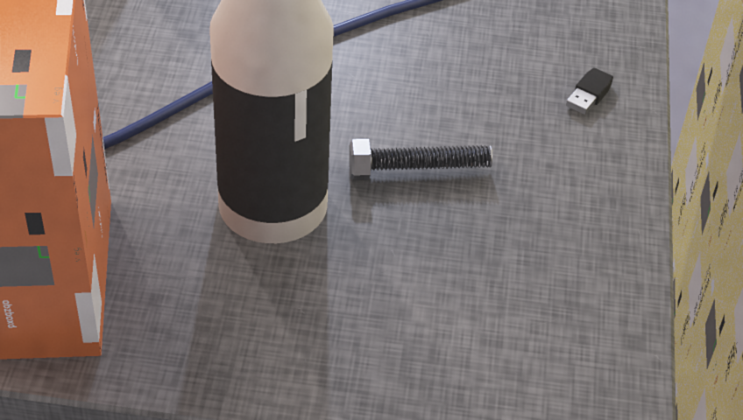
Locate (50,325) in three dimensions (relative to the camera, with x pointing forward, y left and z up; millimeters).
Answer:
(616, 140, -51)

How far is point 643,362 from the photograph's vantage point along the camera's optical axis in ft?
2.124

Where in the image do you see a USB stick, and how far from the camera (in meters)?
[590,90], 0.760 meters

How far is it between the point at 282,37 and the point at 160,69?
0.186 metres

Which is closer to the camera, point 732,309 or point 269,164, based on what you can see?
point 269,164

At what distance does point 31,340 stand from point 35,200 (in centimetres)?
9.2

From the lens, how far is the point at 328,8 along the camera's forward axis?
31.84 inches

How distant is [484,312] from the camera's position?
663 millimetres

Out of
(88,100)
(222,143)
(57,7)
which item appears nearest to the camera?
(57,7)

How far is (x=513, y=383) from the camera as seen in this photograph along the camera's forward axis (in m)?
0.636

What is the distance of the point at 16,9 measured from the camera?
56.5cm

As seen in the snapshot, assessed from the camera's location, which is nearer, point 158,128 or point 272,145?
point 272,145

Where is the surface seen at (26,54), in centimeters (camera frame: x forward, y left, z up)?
(54.7, 13.4, 6.0)

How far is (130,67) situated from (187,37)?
0.129ft

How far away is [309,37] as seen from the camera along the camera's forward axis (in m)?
0.604

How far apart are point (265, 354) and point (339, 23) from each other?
0.758 ft

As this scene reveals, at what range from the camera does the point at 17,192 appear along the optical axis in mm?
553

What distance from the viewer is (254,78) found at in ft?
1.992
